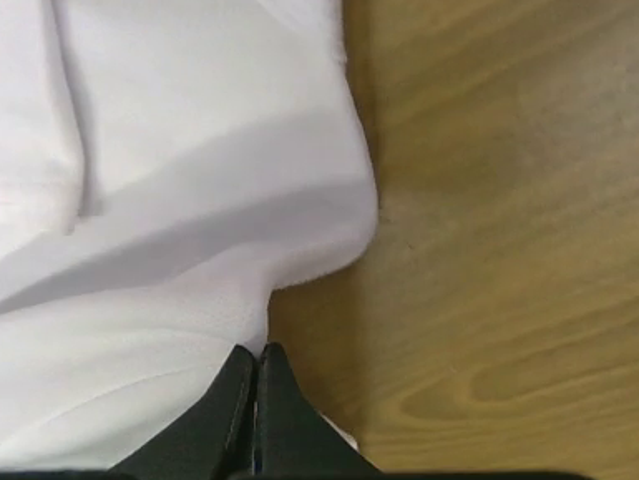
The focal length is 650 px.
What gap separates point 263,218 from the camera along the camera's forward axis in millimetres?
185

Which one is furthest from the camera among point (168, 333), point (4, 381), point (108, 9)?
point (4, 381)

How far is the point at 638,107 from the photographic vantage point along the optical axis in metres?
0.162

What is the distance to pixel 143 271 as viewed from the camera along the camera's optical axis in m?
0.197

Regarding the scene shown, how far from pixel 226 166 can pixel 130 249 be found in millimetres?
41

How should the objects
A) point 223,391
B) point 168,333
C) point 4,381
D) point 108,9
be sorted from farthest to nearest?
point 4,381
point 168,333
point 108,9
point 223,391

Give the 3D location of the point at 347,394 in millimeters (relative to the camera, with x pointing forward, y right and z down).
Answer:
(218, 9, 52)

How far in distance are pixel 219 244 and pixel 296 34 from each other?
0.063 m

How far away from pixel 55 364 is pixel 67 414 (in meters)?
0.020

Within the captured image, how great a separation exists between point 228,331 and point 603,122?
11.5 cm

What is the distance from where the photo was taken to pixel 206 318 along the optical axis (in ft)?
0.632

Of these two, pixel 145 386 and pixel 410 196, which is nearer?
pixel 410 196

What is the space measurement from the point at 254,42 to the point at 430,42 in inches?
1.75

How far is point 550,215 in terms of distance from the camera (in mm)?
178

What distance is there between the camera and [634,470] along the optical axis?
208mm

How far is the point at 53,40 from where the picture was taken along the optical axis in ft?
0.589

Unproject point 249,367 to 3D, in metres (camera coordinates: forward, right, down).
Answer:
(0.126, -0.014, 0.025)

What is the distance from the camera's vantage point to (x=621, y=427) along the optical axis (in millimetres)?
202

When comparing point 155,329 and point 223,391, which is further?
point 155,329

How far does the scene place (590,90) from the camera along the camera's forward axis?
6.41 inches

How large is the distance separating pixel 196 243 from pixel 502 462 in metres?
0.125

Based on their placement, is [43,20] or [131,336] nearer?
[43,20]

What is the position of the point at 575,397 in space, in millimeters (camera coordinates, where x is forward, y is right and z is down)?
(201, 78, 48)
